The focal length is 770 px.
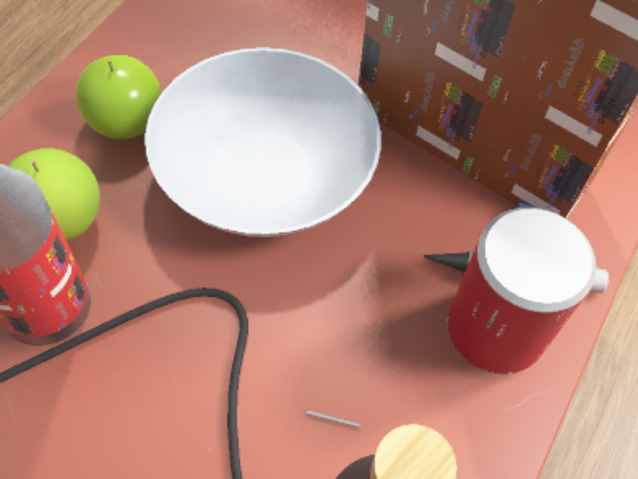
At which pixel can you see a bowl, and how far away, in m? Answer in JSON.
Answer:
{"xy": [263, 142], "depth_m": 0.635}

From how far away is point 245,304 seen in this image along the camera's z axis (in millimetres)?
563

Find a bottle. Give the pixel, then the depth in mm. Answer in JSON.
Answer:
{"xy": [4, 241], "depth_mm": 435}

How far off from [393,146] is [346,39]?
0.415 feet

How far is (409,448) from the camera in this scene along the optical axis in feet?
0.914

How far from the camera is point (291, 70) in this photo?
0.636 m

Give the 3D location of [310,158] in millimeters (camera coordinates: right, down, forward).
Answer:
(-6, -66, 629)

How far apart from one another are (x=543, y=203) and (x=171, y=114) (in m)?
0.298

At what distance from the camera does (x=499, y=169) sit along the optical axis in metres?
0.599

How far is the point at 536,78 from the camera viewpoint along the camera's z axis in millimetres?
511

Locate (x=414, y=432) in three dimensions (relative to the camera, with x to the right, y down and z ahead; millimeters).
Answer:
(36, 72, 282)

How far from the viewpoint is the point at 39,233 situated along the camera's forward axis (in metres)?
0.452

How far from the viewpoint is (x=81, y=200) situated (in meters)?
0.548

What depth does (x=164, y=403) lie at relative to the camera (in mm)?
522
